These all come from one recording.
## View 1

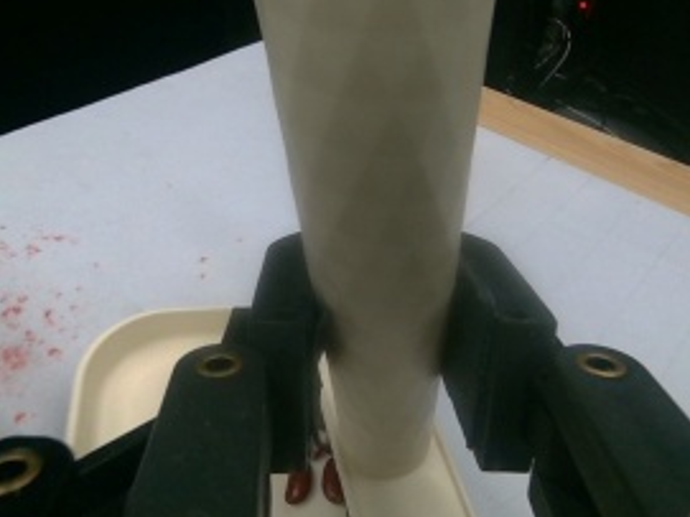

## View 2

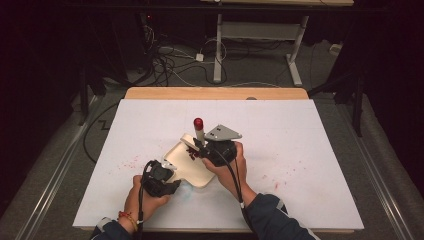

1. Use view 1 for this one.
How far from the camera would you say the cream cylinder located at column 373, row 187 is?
approx. 6.7 cm
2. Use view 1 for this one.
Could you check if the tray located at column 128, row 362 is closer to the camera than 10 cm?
no
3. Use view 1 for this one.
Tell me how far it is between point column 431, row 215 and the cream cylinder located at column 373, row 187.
approx. 1.0 cm
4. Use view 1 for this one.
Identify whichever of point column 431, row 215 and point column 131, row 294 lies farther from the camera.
point column 131, row 294
